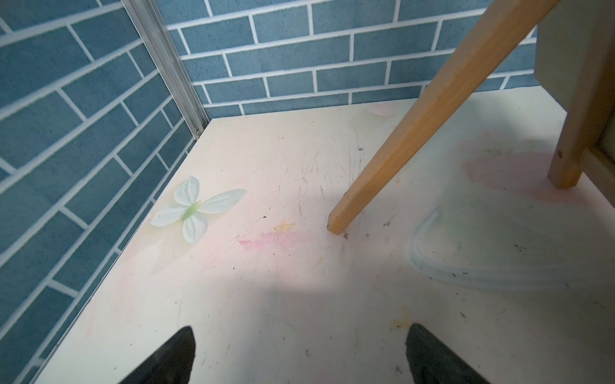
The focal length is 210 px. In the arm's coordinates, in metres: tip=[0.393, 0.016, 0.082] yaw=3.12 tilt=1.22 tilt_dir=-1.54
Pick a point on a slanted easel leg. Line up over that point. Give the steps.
Slanted easel leg: at (415, 123)
Spot straight below the gripper: (313, 360)
Error right in the image ≈ 0.068 m
Error up in the image ≈ 0.083 m
Image right, in the arm's axes = (cos(yaw), sin(yaw)) = (cos(3.12), sin(3.12)) = (-1.000, 0.022)
Image up, in the arm's axes = (-sin(yaw), cos(yaw)) = (-0.022, -1.000)
Move = error right × image right + error up × image up = 0.068 × (-1.000, 0.022) + 0.083 × (-0.022, -1.000) = (-0.070, -0.082) m
Target = tip + move = (0.393, 0.016) + (-0.070, -0.082) = (0.323, -0.066) m
Distance to move = √((-0.070)² + (-0.082)²) = 0.108 m
Lined up before moving (within 0.02 m)? 0.108 ≥ 0.02, so no
